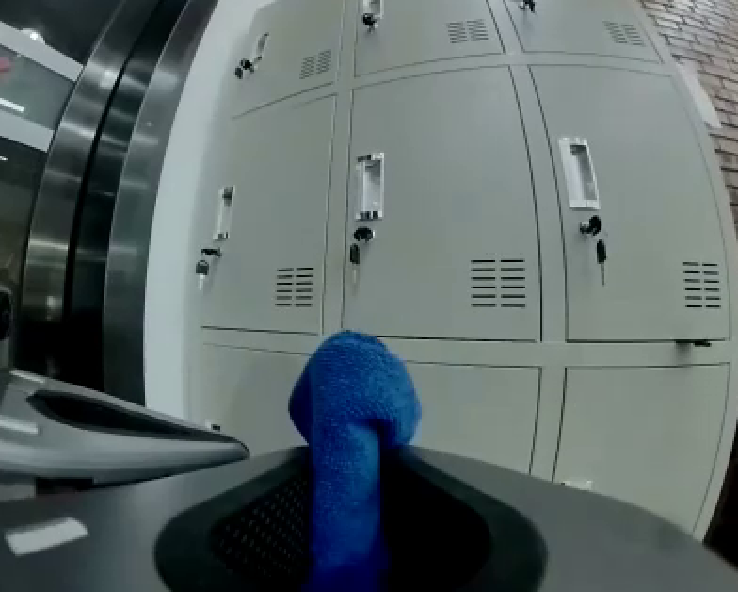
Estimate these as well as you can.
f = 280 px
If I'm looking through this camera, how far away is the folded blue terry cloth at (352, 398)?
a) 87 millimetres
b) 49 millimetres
a)
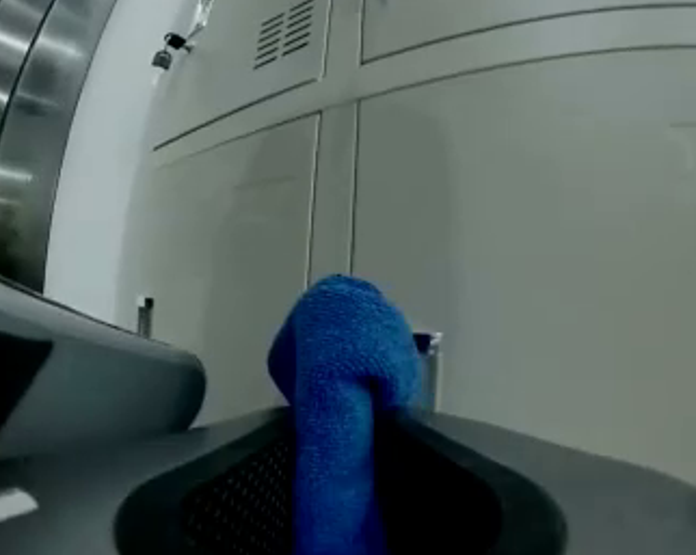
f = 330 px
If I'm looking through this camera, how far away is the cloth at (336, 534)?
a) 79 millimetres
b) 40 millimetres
a)
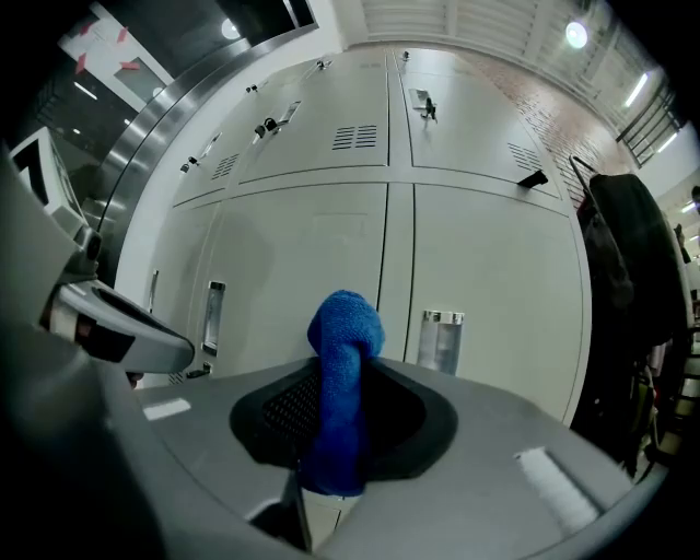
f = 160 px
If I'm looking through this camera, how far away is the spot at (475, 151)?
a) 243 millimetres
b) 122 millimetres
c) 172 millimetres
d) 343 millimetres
c)
